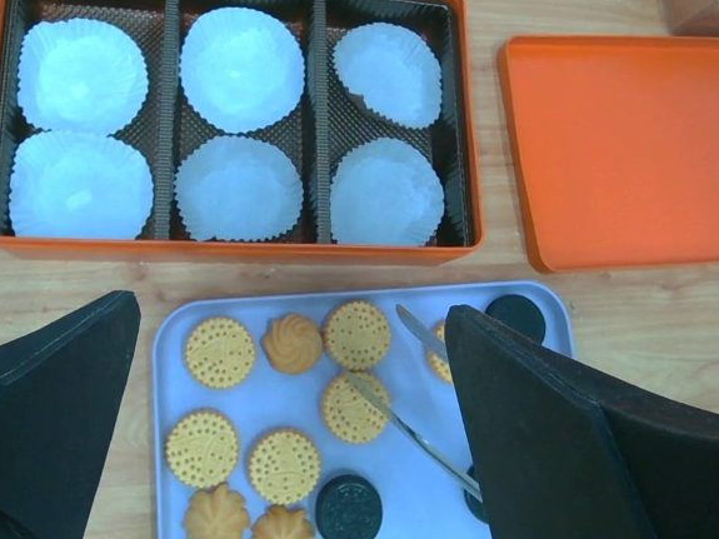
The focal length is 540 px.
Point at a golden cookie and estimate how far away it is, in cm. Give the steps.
Pixel: (218, 350)
Edge pixels: (195, 328), (244, 377)
Apparent size = √((244 - 195)² + (377 - 328)²) = 69 px
True size ≈ 4.6 cm
Distance from the camera = focal length · true size / apparent size = 540 · 4.6 / 69 = 36.0 cm
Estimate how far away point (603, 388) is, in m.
0.09
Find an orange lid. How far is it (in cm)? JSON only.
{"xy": [659, 123], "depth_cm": 47.1}
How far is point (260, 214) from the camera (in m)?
0.37
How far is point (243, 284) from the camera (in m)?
0.39
